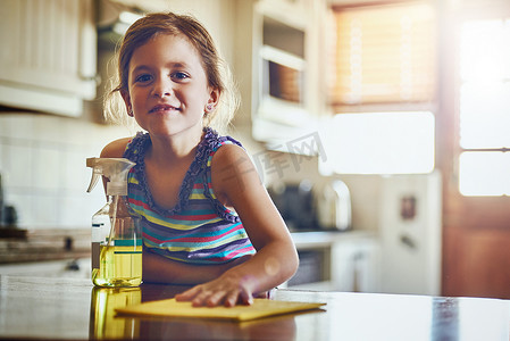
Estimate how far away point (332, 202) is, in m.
4.426
